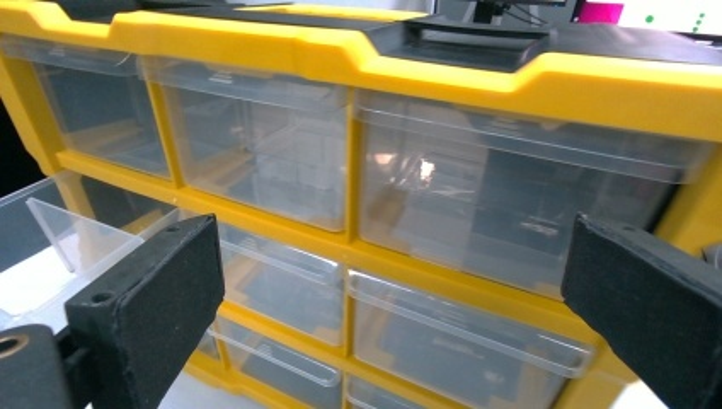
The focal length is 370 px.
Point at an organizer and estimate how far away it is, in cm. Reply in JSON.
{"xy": [259, 121], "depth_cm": 18.8}
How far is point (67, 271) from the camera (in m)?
0.290
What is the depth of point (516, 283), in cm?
16.8
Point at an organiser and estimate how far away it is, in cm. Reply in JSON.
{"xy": [482, 358], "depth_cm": 19.8}
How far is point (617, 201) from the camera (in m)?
0.135
